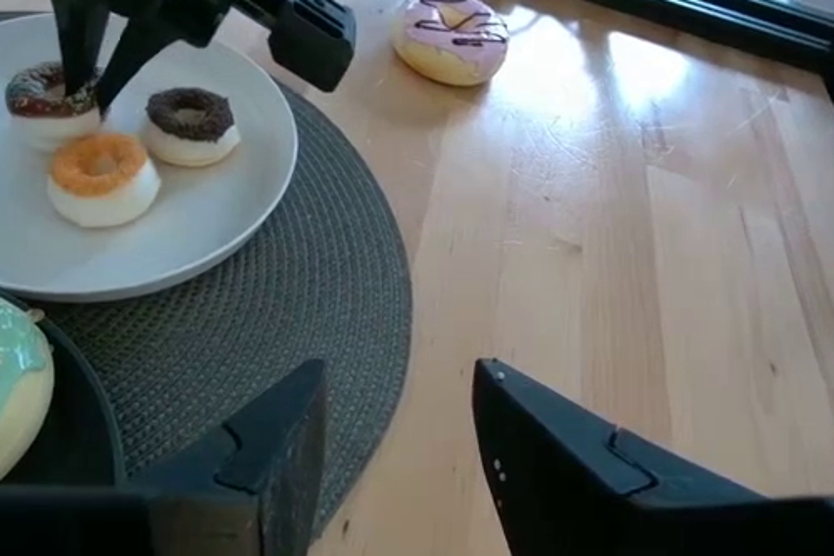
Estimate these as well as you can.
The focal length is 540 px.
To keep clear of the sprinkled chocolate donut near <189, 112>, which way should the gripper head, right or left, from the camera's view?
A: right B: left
A
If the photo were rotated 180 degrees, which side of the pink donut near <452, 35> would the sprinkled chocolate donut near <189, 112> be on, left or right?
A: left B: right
B
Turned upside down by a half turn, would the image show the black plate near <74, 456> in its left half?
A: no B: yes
A
